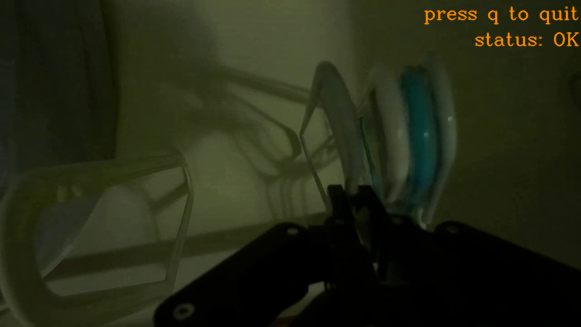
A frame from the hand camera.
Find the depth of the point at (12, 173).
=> approx. 368 mm
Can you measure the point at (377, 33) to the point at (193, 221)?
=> approx. 436 mm
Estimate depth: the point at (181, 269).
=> approx. 598 mm
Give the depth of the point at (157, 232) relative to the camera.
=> approx. 584 mm
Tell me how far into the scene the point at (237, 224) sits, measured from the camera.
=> approx. 580 mm
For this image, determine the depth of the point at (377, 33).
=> approx. 525 mm
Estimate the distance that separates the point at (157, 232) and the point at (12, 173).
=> approx. 252 mm
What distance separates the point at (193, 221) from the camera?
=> approx. 580 mm
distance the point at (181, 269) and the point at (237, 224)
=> approx. 134 mm
